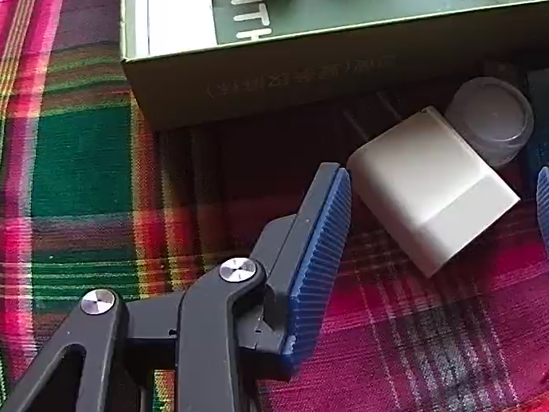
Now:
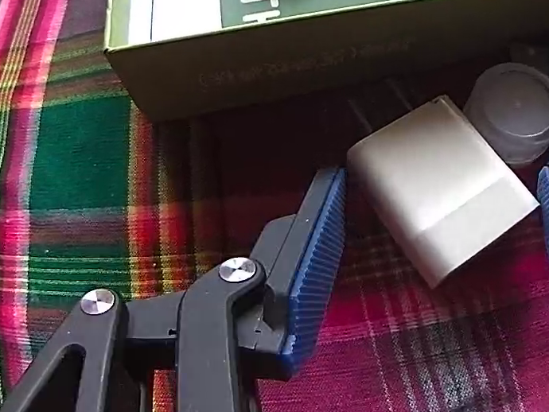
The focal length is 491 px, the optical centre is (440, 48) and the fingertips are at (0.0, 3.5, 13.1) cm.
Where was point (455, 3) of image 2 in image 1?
[435, 24]
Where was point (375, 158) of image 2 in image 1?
[375, 162]
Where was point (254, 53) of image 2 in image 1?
[259, 66]
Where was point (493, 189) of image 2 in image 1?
[479, 187]
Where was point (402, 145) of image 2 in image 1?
[398, 150]
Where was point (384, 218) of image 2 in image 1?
[382, 215]
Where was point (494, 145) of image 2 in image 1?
[476, 149]
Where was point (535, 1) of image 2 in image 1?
[504, 22]
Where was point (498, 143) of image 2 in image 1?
[479, 147]
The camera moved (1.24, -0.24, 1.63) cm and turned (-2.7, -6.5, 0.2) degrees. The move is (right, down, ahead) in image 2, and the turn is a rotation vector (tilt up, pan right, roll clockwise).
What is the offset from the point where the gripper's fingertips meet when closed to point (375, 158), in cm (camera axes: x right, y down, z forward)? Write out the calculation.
Match in image 1: (375, 162)
Lens distortion: small
Corrected for the turn = (375, 162) rotated by (2.7, 6.5, -0.2) degrees = (432, 137)
Parallax in x = 432 - 375 = 57 px
Pixels from centre = 432 - 440 = -8 px
Depth = (focal length * move right - pixels from centre * move ahead) / parallax = (491 * 1.24 - (-8) * 1.63) / 57 = (608.84 - (-13.04)) / 57 = 621.88 / 57 = 10.9 cm
Right of the camera = (x - centre x) * depth / focal length = (375 - 440) * 10.9 / 491 = -1.4 cm
Down from the camera = (y - centre y) * depth / focal length = (158 - 48) * 10.9 / 491 = 2.4 cm
Offset = (right, down, depth) - fingertips = (-1.4, 2.4, 10.9) - (0.0, 3.5, 13.1) = (-1.4, -1.1, -2.2) cm
Between the fingers? maybe
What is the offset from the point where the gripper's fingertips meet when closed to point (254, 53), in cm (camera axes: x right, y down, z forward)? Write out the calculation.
Match in image 1: (259, 66)
Lens distortion: small
Corrected for the turn = (259, 66) rotated by (2.7, 6.5, -0.2) degrees = (320, 43)
Parallax in x = 320 - 254 = 66 px
Pixels from centre = 320 - 440 = -120 px
Depth = (focal length * move right - pixels from centre * move ahead) / parallax = (491 * 1.24 - (-120) * 1.63) / 66 = (608.84 - (-195.6)) / 66 = 804.44 / 66 = 12.2 cm
Right of the camera: about -4.9 cm
Down from the camera: about 0.1 cm
Offset = (right, down, depth) - fingertips = (-4.9, 0.1, 12.2) - (0.0, 3.5, 13.1) = (-4.9, -3.4, -0.9) cm
Between the fingers? no
